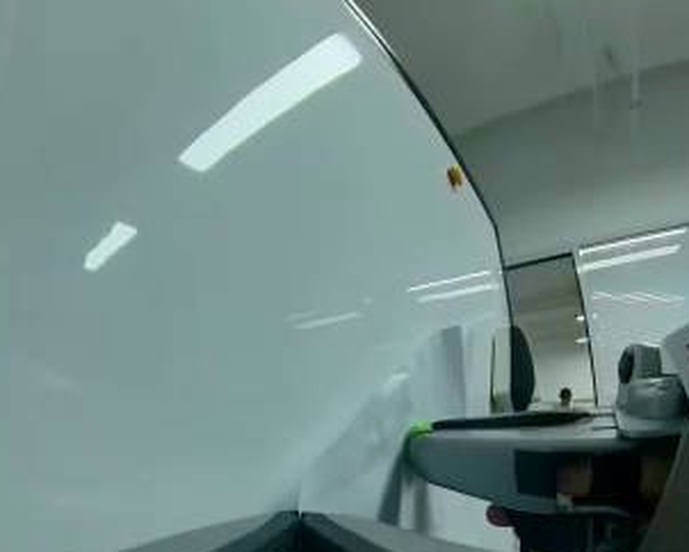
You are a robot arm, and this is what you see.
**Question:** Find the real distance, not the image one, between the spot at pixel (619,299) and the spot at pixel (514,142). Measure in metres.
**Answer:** About 1.436 m.

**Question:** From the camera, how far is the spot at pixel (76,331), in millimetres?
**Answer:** That's 63 mm.

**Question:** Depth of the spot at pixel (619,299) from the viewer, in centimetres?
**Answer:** 209.9 cm, roughly.

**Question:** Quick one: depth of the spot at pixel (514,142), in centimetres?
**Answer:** 269.9 cm, roughly.

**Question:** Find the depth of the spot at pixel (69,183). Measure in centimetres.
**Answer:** 7.1 cm from the camera.

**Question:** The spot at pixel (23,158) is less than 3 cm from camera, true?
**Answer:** no

